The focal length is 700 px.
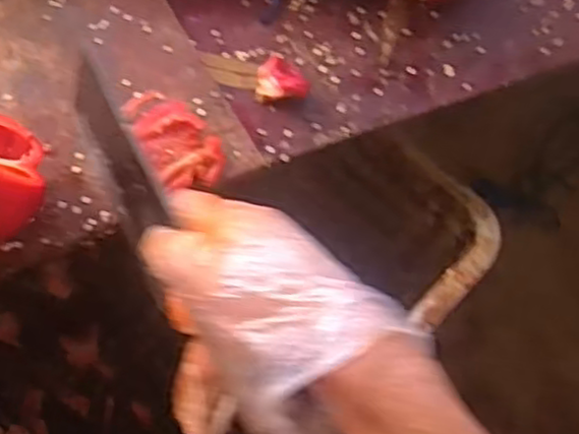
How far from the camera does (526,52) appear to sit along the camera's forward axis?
0.57 metres

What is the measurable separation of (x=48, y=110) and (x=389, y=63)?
25.2cm

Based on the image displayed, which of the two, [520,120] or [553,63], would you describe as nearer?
[553,63]

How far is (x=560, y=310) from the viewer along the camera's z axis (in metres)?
0.87

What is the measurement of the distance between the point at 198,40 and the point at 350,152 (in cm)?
18.9

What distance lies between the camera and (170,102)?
47.2 cm

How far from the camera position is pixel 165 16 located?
0.51m

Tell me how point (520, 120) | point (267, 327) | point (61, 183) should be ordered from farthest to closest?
point (520, 120) > point (61, 183) > point (267, 327)

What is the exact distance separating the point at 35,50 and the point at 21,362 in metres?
0.39

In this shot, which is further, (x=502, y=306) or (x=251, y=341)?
(x=502, y=306)

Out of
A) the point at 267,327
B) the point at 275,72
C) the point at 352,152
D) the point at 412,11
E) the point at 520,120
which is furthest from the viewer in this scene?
the point at 520,120

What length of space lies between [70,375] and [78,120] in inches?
14.56

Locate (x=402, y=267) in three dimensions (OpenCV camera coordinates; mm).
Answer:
(98, 46, 698)

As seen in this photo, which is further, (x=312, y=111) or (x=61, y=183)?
(x=312, y=111)

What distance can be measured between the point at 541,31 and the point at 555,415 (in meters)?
0.43

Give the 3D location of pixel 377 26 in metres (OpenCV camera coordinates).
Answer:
(0.061, -0.144, 0.552)

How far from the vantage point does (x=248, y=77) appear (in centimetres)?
51.2

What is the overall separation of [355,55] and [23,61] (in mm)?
243

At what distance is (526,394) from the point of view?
0.83 meters

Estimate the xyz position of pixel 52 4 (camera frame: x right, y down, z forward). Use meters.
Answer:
(-0.174, -0.158, 0.489)

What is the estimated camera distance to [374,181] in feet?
2.15

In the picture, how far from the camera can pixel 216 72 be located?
51.0 cm

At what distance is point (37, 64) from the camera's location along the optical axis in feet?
1.53
